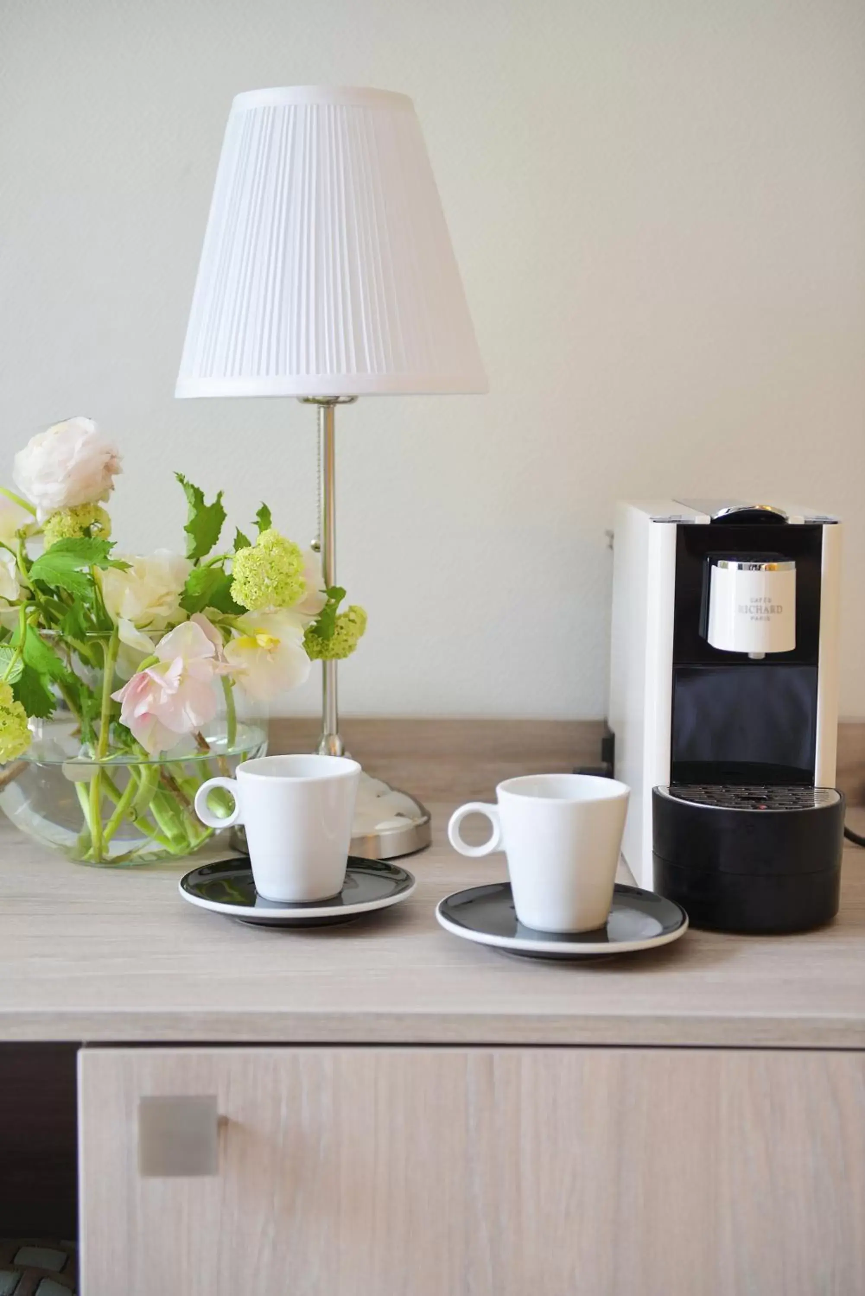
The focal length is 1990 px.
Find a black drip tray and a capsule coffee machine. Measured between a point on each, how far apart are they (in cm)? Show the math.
Black drip tray: pixel (752, 796), depth ≈ 126.4 cm
Capsule coffee machine: pixel (730, 706), depth ≈ 131.2 cm
Difference in the image plane ≈ 5.6 cm
Depth difference = 131.2 - 126.4 = 4.8 cm
Total distance = sqrt(difference in the image plane^2 + depth difference^2) = sqrt(5.6^2 + 4.8^2) = 7.4 cm
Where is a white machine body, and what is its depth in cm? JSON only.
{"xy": [729, 627], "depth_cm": 126.9}
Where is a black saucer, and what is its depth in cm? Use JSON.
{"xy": [514, 937], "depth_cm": 117.8}
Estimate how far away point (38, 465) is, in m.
1.297
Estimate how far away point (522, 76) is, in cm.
154.6
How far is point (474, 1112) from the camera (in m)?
1.116
